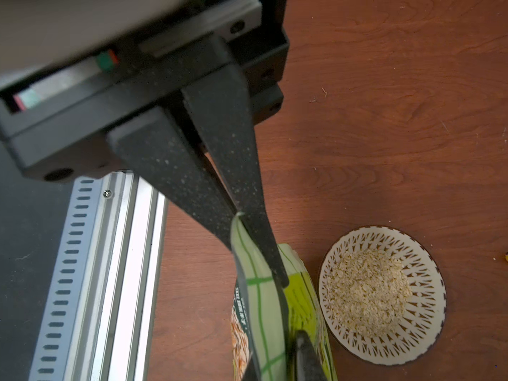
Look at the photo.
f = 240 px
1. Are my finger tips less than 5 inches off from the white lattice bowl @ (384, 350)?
No.
